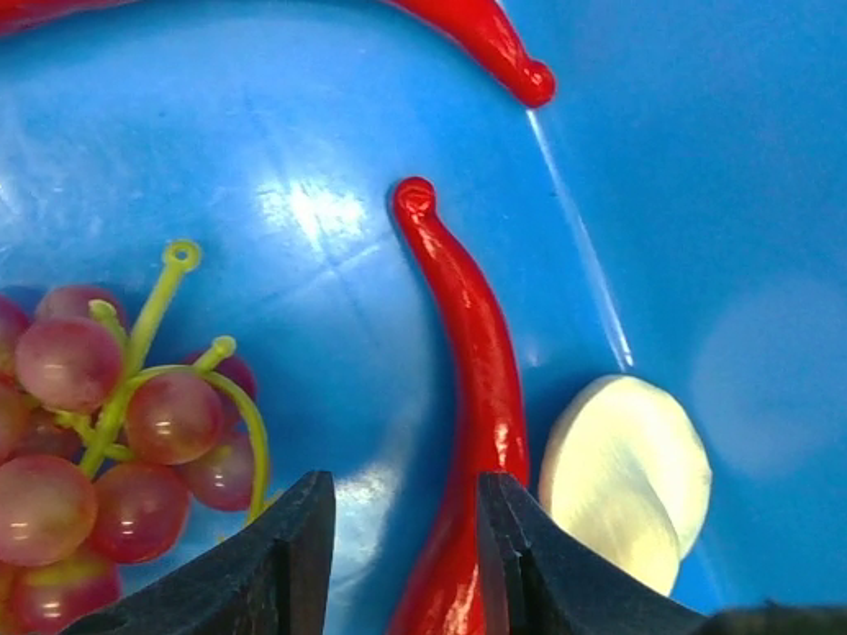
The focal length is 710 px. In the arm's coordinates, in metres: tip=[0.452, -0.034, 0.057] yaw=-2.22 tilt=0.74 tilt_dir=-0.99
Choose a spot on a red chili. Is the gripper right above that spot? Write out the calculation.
Red chili: pixel (469, 375)
Going straight down, the gripper lands at: (368, 443)
Error right in the picture ≈ 0.024 m
Error up in the picture ≈ 0.018 m
Picture right, in the arm's axes = (cos(yaw), sin(yaw)) = (cos(-2.22), sin(-2.22)) = (-0.605, -0.797)
Picture up, in the arm's axes = (-sin(yaw), cos(yaw)) = (0.797, -0.605)
Move = error right * picture right + error up * picture up = 0.024 * (-0.605, -0.797) + 0.018 * (0.797, -0.605) = (0.000, -0.030) m
Goal = tip + move = (0.452, -0.034) + (0.000, -0.030) = (0.452, -0.064) m
Length of the move = sqrt(0.000^2 + (-0.030)^2) = 0.030 m
Lined up (within 0.02 m)? 0.030 >= 0.02, so no
